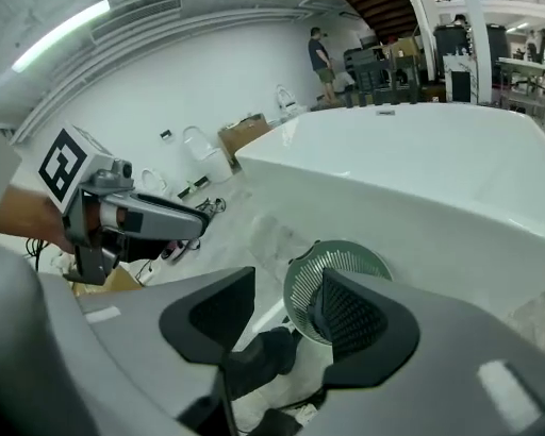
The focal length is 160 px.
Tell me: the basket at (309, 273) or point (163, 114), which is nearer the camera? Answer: The basket at (309, 273)
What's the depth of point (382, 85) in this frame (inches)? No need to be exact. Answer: 74 in
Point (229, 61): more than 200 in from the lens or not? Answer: No
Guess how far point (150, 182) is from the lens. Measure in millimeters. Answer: 2010 mm
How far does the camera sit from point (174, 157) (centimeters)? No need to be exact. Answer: 234 cm
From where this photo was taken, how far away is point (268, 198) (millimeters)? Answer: 982 mm
